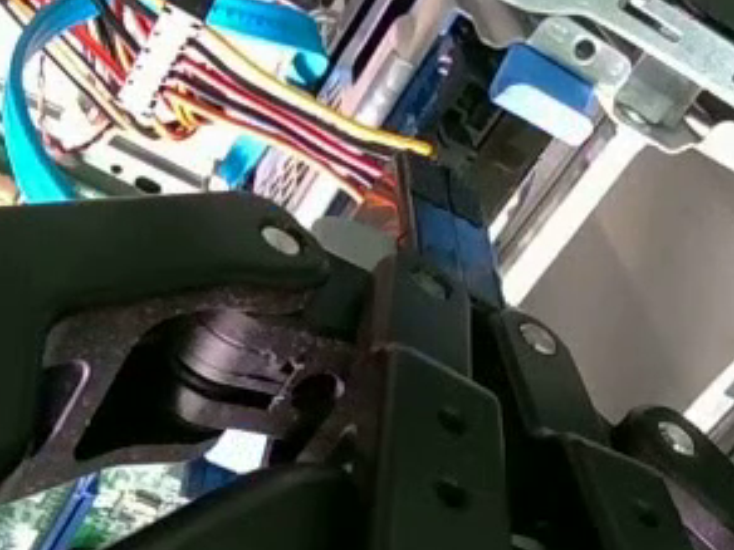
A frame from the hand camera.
Of pixel (463, 232) and pixel (21, 455), the camera is farther from pixel (463, 232).
The camera sees pixel (574, 61) at a depth of 6.2 inches.
Looking through the camera, pixel (74, 290) is about 3.5 inches away.
In camera coordinates, pixel (695, 357) has a depth of 8.7 inches.
Out of pixel (270, 38) and pixel (496, 325), the one further from the camera is pixel (270, 38).
